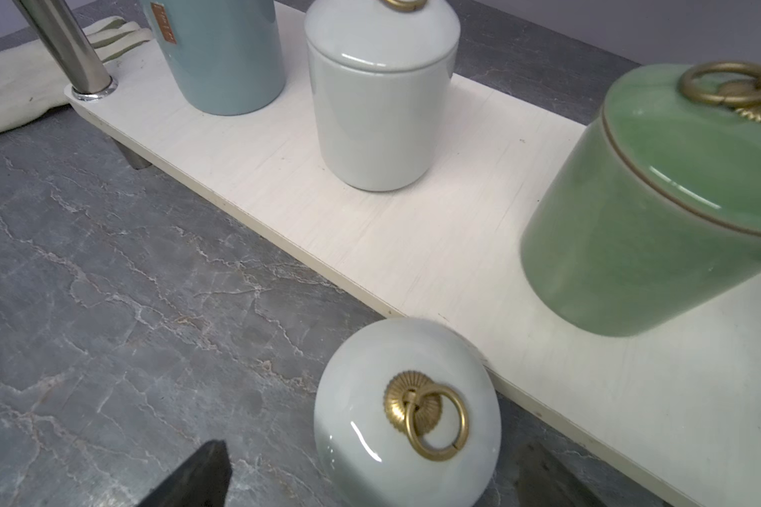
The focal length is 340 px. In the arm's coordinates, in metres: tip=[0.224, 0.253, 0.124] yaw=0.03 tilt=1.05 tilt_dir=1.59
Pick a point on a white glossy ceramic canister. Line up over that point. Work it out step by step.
White glossy ceramic canister: at (354, 478)
Where the gripper would land: (368, 473)
Error right in the picture: about -0.005 m
Error up in the picture: about -0.001 m
Picture right, in the arm's axes = (cos(yaw), sin(yaw)) = (cos(0.03), sin(0.03)) = (1.000, 0.030)
Picture up, in the arm's axes = (-sin(yaw), cos(yaw)) = (-0.030, 1.000)
Move = error right * picture right + error up * picture up = -0.005 * (1.000, 0.030) + (-0.001) * (-0.030, 1.000) = (-0.005, -0.001) m
Target = tip + move = (0.224, 0.253) + (-0.005, -0.001) = (0.219, 0.252) m
Distance to move = sqrt((-0.005)^2 + (-0.001)^2) = 0.005 m
Lined up before moving (within 0.02 m)? 0.005 < 0.02, so yes
